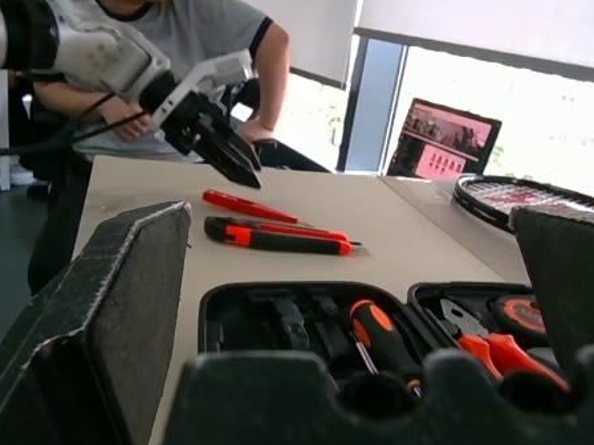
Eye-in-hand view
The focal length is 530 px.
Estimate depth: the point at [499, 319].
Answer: The point at [499, 319] sits about 37.2cm away.
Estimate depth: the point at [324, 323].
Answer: The point at [324, 323] sits about 34.1cm away.
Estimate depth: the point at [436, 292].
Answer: The point at [436, 292] sits about 39.4cm away.
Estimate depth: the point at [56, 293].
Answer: The point at [56, 293] sits about 6.5cm away.
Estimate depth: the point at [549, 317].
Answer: The point at [549, 317] sits about 9.1cm away.
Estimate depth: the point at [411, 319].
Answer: The point at [411, 319] sits about 35.1cm away.
